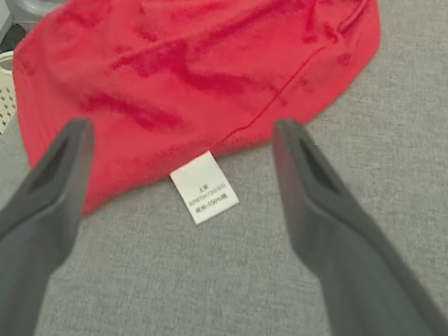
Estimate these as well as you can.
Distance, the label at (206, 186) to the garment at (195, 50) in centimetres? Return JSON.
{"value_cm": 8.1}
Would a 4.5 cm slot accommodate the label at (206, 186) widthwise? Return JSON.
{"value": true}
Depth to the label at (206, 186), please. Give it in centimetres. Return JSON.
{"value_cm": 24.0}
